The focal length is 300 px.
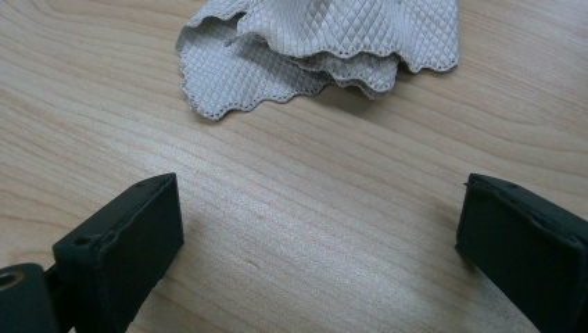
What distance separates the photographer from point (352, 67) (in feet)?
0.35

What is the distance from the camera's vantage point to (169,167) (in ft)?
0.36

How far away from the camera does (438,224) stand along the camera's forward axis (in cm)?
9.8

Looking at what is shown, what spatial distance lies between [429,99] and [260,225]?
0.08 metres

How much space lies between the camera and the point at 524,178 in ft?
0.35

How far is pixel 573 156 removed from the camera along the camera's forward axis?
10.9 cm

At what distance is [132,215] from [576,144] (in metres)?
0.15

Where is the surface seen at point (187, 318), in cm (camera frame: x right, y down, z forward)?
(-3.0, 4.4, 8.6)

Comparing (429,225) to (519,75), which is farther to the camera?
(519,75)

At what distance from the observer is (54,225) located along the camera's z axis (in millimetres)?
99

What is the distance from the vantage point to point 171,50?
0.446 ft

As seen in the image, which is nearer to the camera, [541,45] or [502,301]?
[502,301]

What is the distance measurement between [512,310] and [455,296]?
0.02 m

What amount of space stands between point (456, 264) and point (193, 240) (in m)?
0.08

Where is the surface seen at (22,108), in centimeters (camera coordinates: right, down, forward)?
(-11.0, -2.3, 12.2)

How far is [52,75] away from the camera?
13.0 centimetres

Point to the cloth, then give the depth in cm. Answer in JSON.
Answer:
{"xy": [326, 42], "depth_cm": 10.5}

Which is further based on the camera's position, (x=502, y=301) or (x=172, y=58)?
(x=172, y=58)
